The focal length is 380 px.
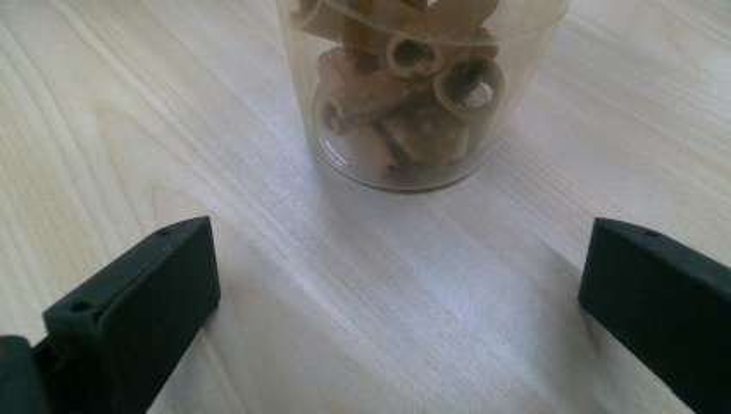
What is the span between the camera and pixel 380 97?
83mm

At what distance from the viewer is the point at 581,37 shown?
0.462ft

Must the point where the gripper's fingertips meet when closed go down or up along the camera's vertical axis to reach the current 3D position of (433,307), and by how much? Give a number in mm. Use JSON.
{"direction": "down", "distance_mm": 19}

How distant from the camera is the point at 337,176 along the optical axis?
0.11 meters

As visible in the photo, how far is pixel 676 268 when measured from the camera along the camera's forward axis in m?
0.06

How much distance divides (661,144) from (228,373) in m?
0.14

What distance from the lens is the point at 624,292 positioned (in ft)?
0.24

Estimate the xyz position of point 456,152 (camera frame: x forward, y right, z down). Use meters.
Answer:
(0.100, 0.024, -0.014)

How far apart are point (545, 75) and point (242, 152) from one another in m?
0.11

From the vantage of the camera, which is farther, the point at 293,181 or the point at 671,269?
the point at 293,181

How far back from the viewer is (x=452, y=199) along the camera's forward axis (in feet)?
0.36

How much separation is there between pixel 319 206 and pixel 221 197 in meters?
0.03

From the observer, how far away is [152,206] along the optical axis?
10.7 centimetres

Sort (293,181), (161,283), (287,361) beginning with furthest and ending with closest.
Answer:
(293,181)
(287,361)
(161,283)

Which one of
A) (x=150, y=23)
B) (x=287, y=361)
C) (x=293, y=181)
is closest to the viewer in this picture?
(x=287, y=361)

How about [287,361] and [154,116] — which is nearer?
[287,361]

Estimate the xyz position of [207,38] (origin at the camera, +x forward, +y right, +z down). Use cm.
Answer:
(14.0, -5.9, -6.3)

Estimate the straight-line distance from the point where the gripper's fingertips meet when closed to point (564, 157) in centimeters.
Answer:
5.7

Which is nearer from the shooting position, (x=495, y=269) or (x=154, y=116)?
(x=495, y=269)

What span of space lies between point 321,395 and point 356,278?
0.03 meters

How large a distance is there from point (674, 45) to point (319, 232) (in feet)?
0.49

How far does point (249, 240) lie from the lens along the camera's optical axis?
10.2 cm

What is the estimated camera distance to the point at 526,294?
0.314 feet

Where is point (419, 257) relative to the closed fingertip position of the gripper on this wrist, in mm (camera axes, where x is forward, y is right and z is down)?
(-12, 6, 7)

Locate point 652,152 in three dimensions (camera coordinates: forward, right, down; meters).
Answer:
(0.116, 0.090, -0.017)

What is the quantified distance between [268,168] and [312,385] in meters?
0.06

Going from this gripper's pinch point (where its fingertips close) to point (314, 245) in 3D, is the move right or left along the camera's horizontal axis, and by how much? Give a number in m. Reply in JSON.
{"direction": "left", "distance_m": 0.022}
